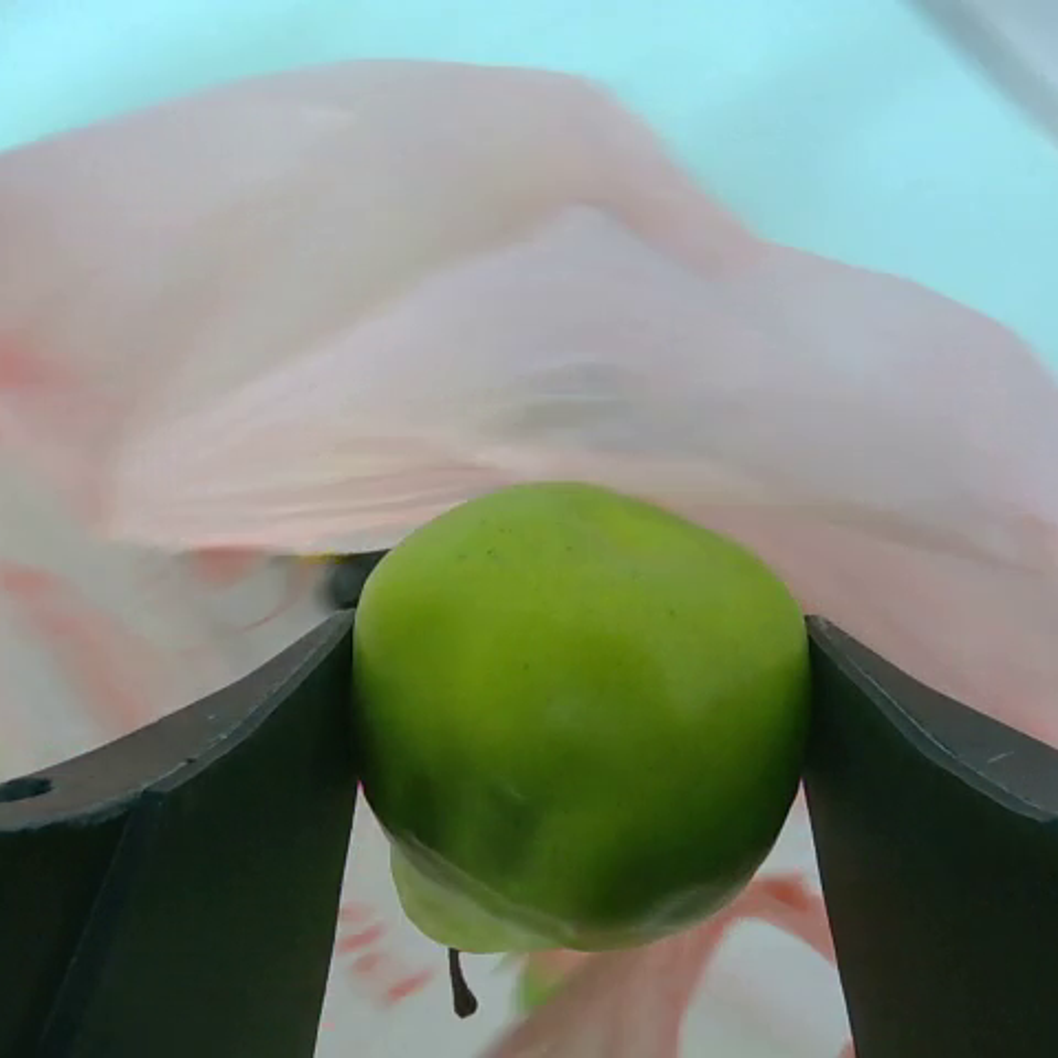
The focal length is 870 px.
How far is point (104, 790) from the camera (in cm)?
7.5
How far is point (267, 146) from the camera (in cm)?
38.7
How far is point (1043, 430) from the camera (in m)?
0.37
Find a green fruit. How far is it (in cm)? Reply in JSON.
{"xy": [578, 686], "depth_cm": 10.9}
